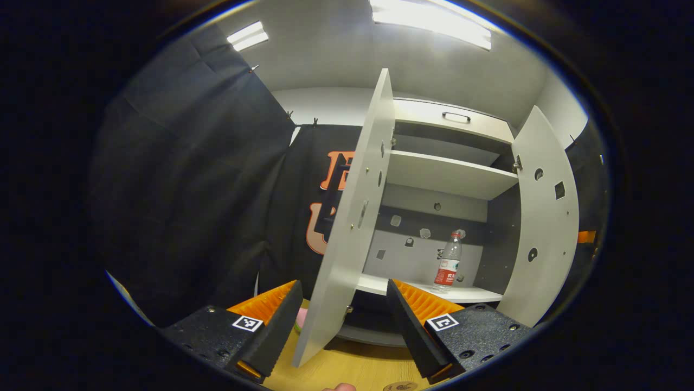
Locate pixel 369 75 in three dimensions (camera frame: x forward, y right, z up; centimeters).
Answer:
(139.2, 24.9, 148.8)

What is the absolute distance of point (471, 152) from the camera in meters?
0.565

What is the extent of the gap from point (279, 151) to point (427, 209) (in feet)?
3.180

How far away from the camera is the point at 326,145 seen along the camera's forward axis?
109.4 cm

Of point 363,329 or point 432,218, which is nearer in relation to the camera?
point 363,329

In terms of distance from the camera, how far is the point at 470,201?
0.634 metres

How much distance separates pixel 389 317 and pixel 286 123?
1.405 metres

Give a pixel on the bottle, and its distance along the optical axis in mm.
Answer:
(449, 262), 411 mm

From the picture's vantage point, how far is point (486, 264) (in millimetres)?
472

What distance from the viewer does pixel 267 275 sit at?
890 millimetres

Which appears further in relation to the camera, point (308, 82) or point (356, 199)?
point (308, 82)

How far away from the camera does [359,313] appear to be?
0.544 metres

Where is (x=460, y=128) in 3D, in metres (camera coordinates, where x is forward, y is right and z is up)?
(0.476, 0.412, 0.286)

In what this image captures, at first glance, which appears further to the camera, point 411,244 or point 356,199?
point 411,244

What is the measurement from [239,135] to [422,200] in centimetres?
93.1

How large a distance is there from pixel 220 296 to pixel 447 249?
41.10 inches

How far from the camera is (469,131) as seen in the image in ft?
1.531

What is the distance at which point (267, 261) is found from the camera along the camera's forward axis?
0.918m

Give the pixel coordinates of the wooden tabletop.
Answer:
(352, 372)
